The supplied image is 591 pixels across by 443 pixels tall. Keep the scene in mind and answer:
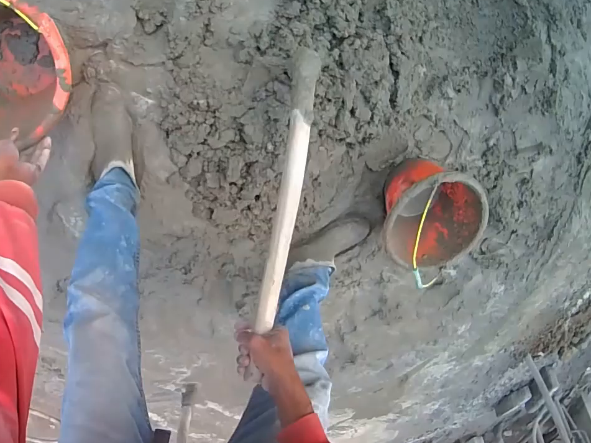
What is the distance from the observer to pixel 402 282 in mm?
1331

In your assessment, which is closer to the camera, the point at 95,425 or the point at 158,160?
the point at 95,425

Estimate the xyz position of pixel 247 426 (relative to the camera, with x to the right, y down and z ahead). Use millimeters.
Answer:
(-61, 334, 561)

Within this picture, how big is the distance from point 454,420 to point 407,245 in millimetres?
2110

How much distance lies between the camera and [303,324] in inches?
31.96

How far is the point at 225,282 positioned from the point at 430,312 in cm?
85.6

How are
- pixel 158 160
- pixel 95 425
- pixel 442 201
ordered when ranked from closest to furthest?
1. pixel 95 425
2. pixel 158 160
3. pixel 442 201

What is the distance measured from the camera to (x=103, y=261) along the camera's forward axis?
542mm

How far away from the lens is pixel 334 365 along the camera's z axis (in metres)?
1.527

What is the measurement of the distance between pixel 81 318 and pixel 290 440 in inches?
13.23

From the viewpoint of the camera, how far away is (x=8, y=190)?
37.4 centimetres

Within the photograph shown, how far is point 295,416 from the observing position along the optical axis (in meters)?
0.480

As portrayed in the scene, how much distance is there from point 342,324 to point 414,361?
571 millimetres

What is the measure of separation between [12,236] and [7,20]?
539 mm

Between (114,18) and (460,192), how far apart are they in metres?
0.933

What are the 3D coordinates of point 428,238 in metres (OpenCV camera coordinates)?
(0.395, 0.040, 1.071)

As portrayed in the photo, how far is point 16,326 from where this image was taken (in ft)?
0.838

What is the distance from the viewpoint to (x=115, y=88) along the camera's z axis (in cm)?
67.9

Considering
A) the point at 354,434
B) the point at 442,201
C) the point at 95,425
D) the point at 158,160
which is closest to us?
the point at 95,425

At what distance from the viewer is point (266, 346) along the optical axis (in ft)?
1.780

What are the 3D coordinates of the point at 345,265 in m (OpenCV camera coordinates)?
(0.148, 0.123, 1.112)

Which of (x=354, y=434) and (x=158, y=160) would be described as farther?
(x=354, y=434)

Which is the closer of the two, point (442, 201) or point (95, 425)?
point (95, 425)
